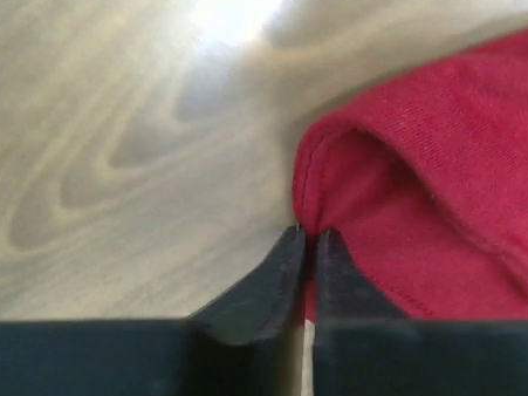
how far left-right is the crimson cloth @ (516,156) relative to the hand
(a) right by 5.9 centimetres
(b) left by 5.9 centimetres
(a) right by 5.9 centimetres
